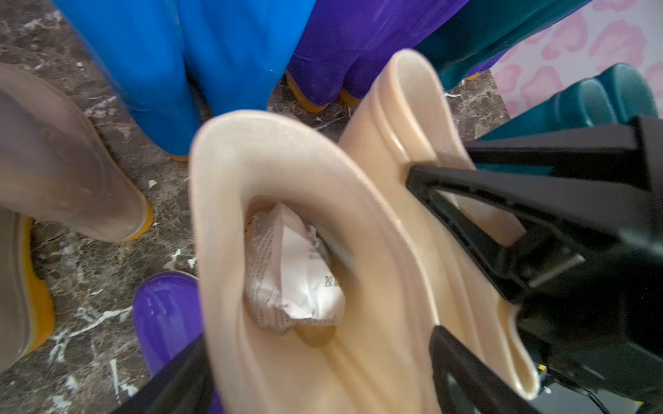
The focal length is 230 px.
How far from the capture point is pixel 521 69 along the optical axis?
56.3 centimetres

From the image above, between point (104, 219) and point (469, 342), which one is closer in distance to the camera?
point (469, 342)

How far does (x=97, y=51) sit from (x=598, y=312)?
27.0 centimetres

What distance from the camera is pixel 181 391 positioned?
0.070m

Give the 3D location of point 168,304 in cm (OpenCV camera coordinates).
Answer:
(-17.2, 10.2, 25.8)

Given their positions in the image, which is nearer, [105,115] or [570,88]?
[570,88]

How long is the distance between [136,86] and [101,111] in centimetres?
21.6

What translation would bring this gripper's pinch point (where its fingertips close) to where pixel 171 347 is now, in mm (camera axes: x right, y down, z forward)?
(-163, 91, 152)

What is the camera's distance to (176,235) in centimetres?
31.0

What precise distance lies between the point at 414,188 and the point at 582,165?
0.068 m

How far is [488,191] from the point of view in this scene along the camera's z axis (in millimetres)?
100

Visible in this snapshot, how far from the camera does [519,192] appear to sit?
0.090m

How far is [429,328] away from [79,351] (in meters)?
0.377

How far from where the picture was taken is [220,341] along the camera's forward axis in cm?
7.6

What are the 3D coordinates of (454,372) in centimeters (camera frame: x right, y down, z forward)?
(4.3, 5.2, 7.7)

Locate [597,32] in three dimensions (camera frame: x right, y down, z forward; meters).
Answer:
(0.530, -0.316, 0.448)

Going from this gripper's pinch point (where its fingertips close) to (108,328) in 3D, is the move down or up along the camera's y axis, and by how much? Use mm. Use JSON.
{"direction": "down", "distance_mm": 86}

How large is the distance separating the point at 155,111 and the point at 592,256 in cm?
29.4

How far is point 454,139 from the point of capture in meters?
0.118

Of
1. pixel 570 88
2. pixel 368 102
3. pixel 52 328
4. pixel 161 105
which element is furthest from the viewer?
pixel 52 328

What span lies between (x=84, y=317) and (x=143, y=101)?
0.253 meters

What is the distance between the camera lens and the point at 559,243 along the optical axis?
3.40 inches

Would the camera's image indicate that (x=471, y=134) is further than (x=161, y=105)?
Yes

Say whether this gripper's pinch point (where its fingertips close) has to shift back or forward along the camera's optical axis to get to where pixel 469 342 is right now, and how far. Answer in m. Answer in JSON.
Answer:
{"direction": "forward", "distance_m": 0.029}

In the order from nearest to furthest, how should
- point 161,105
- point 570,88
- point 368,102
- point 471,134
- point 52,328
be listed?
point 368,102, point 570,88, point 161,105, point 52,328, point 471,134

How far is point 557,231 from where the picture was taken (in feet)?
0.266

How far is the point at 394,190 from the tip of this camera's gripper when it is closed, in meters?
0.080
